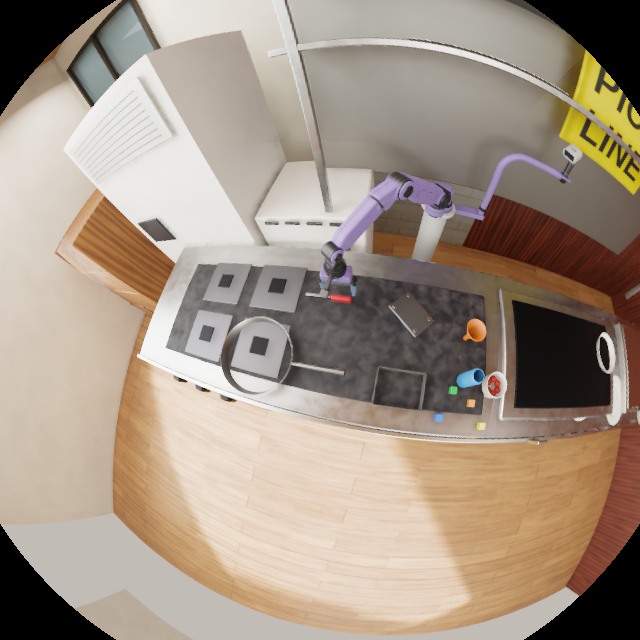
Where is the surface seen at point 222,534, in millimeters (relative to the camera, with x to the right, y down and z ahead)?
(-851, 1873, 1235)

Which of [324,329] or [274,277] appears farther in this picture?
[274,277]

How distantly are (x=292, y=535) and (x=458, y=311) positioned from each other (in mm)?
1906

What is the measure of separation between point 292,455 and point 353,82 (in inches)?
85.00

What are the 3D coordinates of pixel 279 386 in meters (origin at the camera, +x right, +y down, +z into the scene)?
(-0.148, 0.243, 0.803)

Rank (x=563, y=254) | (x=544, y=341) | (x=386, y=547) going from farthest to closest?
1. (x=563, y=254)
2. (x=386, y=547)
3. (x=544, y=341)

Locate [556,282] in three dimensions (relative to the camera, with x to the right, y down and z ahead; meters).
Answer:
(2.579, -0.409, 1.508)

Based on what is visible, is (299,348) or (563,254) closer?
(299,348)

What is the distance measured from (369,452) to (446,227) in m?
1.935

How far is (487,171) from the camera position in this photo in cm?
72.8

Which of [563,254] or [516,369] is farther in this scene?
[563,254]

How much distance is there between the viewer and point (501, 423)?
0.603m

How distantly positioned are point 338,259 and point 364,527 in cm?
179.6

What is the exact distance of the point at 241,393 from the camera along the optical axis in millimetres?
815

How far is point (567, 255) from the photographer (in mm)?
1249

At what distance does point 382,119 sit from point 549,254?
84.24 inches

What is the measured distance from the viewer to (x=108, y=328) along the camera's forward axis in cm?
170.4

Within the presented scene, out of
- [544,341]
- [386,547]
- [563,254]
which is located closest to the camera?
[544,341]

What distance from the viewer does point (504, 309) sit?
727 millimetres

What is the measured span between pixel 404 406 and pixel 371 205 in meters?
0.628

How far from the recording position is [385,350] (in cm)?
78.0

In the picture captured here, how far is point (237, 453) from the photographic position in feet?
4.967

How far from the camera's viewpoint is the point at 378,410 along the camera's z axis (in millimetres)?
718
